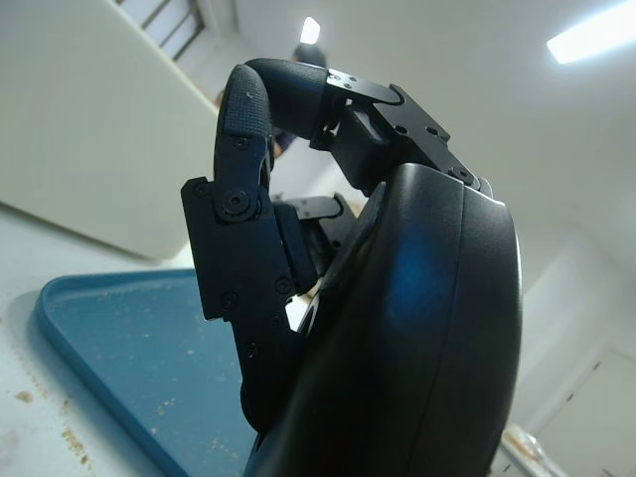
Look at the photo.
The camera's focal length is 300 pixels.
Looking through the camera, the crumb-dusted tray at (109, 327) is about 18.7 cm away.
Comparing how far the surface at (158, 145) and the surface at (28, 93) are from the camera, the farther is the surface at (158, 145).
Of the surface at (126, 23) and the surface at (141, 167), the more distant from the viewpoint is the surface at (141, 167).
